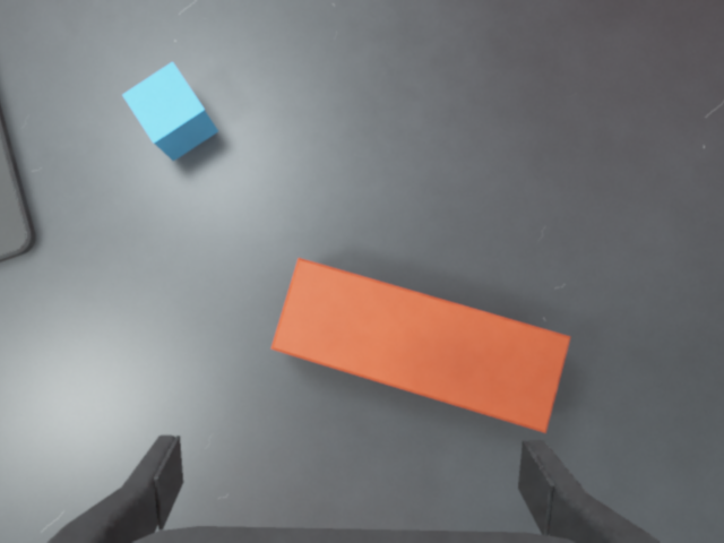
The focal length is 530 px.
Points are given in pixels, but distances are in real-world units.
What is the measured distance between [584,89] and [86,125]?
0.29 meters

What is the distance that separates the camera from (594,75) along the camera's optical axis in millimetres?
319

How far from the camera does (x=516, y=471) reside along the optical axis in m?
0.30

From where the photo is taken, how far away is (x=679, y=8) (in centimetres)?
32.4

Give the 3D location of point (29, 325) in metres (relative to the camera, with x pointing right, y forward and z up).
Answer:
(-0.194, 0.294, -0.031)

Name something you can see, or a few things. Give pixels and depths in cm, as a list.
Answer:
- cube (170, 112): 27.5 cm
- block (422, 344): 26.2 cm

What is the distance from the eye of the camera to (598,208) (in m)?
0.31

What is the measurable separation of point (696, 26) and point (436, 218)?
18.7cm

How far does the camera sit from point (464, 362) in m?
0.26

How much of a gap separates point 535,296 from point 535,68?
13.3 centimetres

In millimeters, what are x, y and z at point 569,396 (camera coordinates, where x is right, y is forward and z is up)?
(112, 301, -68)

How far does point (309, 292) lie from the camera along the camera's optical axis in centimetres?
26.3

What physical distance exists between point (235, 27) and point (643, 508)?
355 millimetres

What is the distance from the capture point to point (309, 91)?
0.31 meters

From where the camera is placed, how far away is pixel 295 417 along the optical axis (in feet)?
0.97
